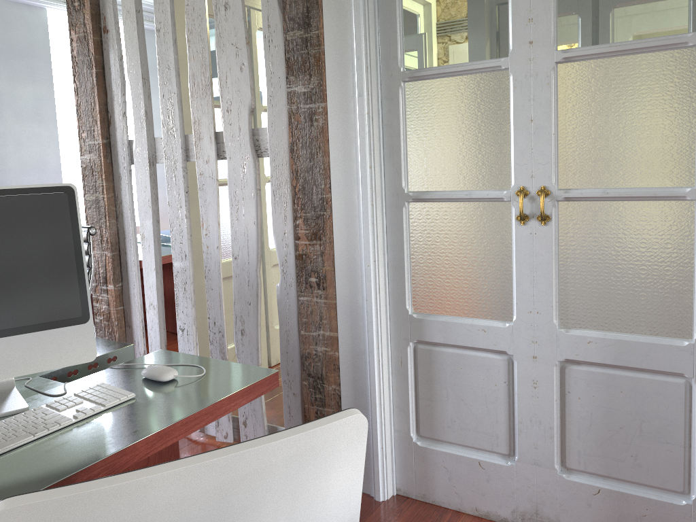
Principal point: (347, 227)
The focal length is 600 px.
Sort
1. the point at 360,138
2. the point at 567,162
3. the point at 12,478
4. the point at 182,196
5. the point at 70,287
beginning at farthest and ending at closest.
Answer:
1. the point at 182,196
2. the point at 360,138
3. the point at 567,162
4. the point at 70,287
5. the point at 12,478

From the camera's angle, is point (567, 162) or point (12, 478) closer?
point (12, 478)

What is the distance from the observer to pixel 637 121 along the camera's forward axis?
1.70m

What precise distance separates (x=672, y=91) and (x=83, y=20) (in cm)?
250

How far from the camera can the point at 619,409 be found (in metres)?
1.81

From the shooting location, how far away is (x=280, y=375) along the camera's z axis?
3596 millimetres

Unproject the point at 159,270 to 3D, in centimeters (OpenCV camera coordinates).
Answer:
(-88, 20, 281)

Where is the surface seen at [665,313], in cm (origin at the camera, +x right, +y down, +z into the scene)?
(91, 25, 172)

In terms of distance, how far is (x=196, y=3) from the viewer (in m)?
2.50

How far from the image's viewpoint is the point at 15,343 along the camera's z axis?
4.29 feet

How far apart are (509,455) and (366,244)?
853 millimetres

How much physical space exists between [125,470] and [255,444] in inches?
41.7

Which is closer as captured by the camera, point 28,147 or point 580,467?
point 580,467

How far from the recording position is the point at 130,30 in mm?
2722

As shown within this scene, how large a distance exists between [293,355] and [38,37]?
14.9 ft

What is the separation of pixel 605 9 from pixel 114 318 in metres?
2.48

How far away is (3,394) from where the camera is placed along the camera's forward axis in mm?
1382

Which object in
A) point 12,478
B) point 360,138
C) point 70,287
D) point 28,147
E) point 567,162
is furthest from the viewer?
point 28,147

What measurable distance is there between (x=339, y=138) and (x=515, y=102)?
2.05 feet

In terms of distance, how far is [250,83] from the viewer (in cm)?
240

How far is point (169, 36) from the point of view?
8.53 feet

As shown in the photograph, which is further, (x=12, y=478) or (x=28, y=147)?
(x=28, y=147)

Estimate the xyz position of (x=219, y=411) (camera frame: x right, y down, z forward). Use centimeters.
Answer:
(-28, 40, 132)
